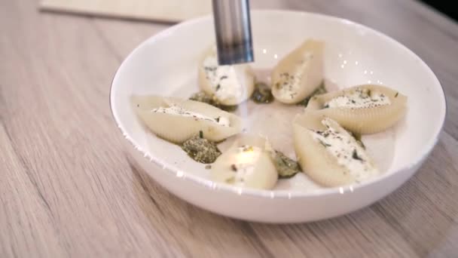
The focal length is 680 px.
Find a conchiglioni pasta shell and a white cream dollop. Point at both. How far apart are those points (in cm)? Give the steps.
Conchiglioni pasta shell: pixel (182, 123), depth: about 46.3 cm
White cream dollop: pixel (191, 114), depth: about 47.7 cm
Gap in the image plane: about 0.8 cm
Depth gap = 47.7 - 46.3 = 1.4 cm
Distance = sqrt(gap in the image plane^2 + depth gap^2) = sqrt(0.8^2 + 1.4^2) = 1.6 cm
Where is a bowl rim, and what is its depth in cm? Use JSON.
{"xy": [279, 192], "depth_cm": 38.0}
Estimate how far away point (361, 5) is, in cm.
66.0
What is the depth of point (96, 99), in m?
0.528
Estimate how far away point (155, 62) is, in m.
0.523
